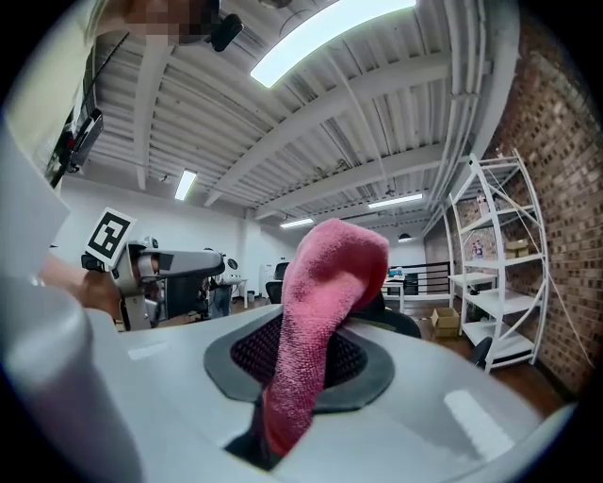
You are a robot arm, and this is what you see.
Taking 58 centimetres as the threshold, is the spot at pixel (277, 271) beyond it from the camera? Yes
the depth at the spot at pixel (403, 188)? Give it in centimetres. 306.5 centimetres
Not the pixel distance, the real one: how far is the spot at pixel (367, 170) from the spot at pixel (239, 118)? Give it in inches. 88.3 inches
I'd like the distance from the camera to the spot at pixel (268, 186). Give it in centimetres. 320.0 centimetres
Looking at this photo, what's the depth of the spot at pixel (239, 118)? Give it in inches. 56.5 inches
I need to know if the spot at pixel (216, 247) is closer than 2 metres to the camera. No
